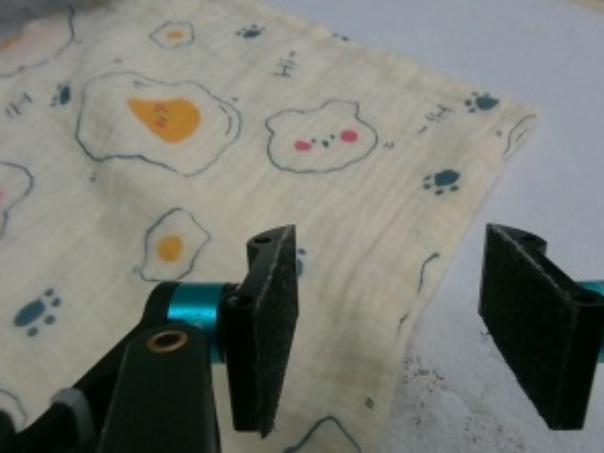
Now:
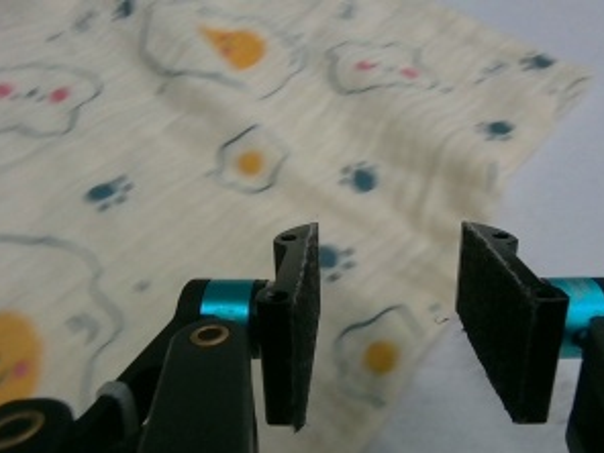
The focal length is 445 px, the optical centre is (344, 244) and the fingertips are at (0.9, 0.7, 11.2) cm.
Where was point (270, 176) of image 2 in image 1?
[191, 261]
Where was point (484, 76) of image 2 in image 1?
[429, 123]
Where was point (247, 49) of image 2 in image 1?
[181, 121]
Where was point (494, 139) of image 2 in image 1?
[438, 190]
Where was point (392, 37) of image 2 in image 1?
[332, 92]
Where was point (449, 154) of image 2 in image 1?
[391, 211]
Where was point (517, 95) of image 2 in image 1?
[464, 139]
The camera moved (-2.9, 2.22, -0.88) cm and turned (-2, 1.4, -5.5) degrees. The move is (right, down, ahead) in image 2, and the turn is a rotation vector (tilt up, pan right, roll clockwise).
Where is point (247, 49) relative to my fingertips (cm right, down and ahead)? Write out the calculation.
Same point in image 1: (181, 121)
Lens distortion: small
With the camera's turn undone = (181, 121) rotated by (2, -1.4, 5.5) degrees = (180, 87)
Shift in x = 180 - 247 = -67 px
Pixels from centre = 180 - 344 = -164 px
Depth = (focal length · move right - pixels from centre · move ahead) / shift = (445 · (-2.9) - (-164) · (-0.88)) / (-67) = (-1290.5 - 144.32) / (-67) = -1434.82 / (-67) = 21.4 cm
Right of the camera = (x - centre x) · depth / focal length = (247 - 344) · 21.4 / 445 = -4.7 cm
Down from the camera = (y - centre y) · depth / focal length = (49 - 244) · 21.4 / 445 = -9.4 cm
Offset = (right, down, depth) - fingertips = (-4.7, -9.4, 21.4) - (0.9, 0.7, 11.2) = (-5.6, -10.1, 10.2) cm
Would closing now pinch that exact spot? no
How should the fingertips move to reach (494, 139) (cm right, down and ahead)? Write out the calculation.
Same point in image 1: (438, 190)
Lens distortion: small
With the camera's turn undone = (438, 190) rotated by (2, -1.4, 5.5) degrees = (433, 183)
Shift in x = 433 - 494 = -61 px
Pixels from centre = 433 - 344 = 89 px
Depth = (focal length · move right - pixels from centre · move ahead) / shift = (445 · (-2.9) - 89 · (-0.88)) / (-61) = (-1290.5 - (-78.32)) / (-61) = -1212.18 / (-61) = 19.9 cm
Right of the camera = (x - centre x) · depth / focal length = (494 - 344) · 19.9 / 445 = 6.7 cm
Down from the camera = (y - centre y) · depth / focal length = (139 - 244) · 19.9 / 445 = -4.7 cm
Offset = (right, down, depth) - fingertips = (6.7, -4.7, 19.9) - (0.9, 0.7, 11.2) = (5.8, -5.4, 8.7) cm
Would closing now pinch that exact spot? no
